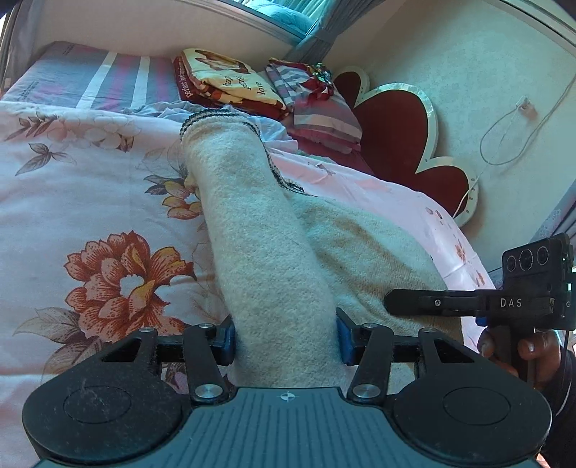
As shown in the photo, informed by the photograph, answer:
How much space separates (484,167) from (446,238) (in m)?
0.862

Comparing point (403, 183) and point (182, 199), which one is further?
point (403, 183)

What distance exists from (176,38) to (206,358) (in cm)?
179.7

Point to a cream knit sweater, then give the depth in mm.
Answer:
(266, 237), 147 mm

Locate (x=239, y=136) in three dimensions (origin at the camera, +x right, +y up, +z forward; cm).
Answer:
(-3.4, 8.0, 17.6)

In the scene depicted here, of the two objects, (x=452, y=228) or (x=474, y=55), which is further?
(x=474, y=55)

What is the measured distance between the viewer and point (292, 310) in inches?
4.78

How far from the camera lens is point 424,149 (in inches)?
53.49

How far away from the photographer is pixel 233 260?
5.50 inches

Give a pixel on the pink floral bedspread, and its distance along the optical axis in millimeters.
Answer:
(72,201), 172 millimeters

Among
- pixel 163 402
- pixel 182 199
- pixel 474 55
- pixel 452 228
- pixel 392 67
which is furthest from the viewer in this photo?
pixel 392 67

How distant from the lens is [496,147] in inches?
42.19

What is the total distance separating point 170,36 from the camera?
43.50 inches

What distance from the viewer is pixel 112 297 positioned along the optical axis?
159mm

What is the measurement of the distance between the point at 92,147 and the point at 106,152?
0.017 m

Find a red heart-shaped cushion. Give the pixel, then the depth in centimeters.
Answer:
(403, 136), 145.5 centimeters

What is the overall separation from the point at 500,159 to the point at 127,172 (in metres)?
1.616

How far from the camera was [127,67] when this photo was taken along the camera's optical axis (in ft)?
3.055

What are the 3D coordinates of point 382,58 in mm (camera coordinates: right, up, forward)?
(718, 1449, 1567)

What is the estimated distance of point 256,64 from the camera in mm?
1537
